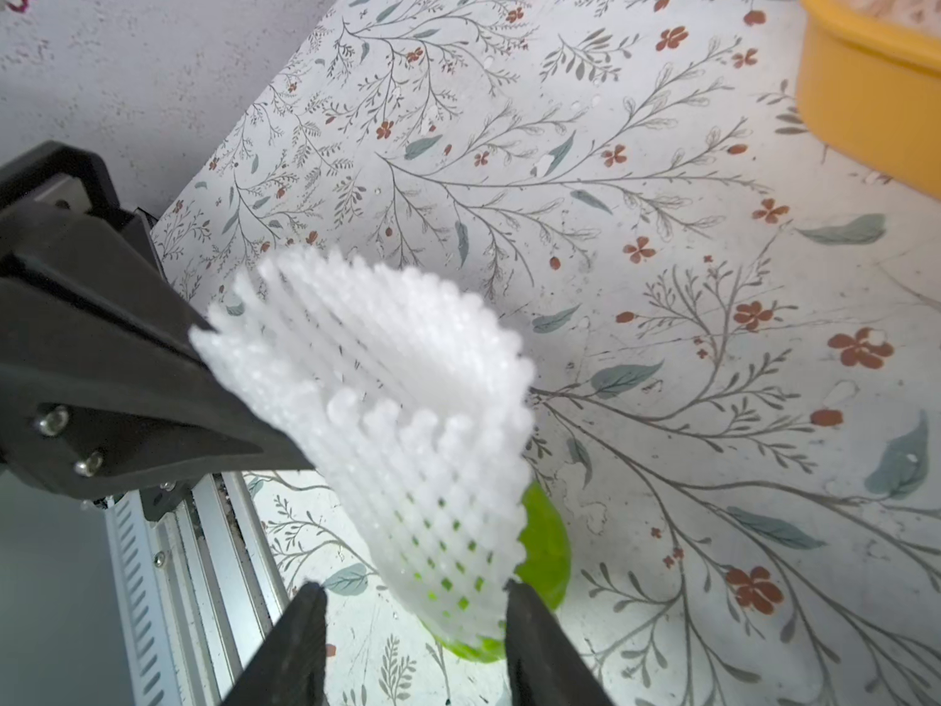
the yellow tub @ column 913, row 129 lateral position vs fingertips ... right by 179 mm
depth to the yellow tub ... 152 mm
